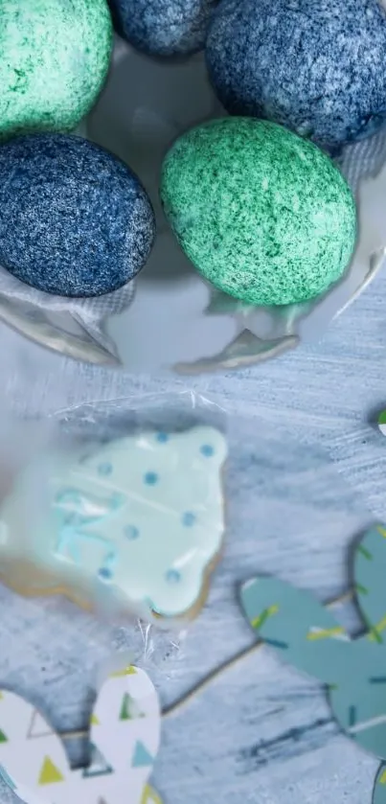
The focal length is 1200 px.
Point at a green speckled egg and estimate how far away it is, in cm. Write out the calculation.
Location: (259, 211)
Opposite edges: (176, 142), (339, 276)
Size in pixels = sqrt((339 - 176)^2 + (276 - 142)^2) = 211 px
Physical size ≈ 5.4 cm
Depth = focal length * physical size / size in pixels = 1200 * 5.4 / 211 = 30.7 cm
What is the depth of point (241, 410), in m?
0.363
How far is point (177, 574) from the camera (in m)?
0.356
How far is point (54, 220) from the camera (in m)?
0.308
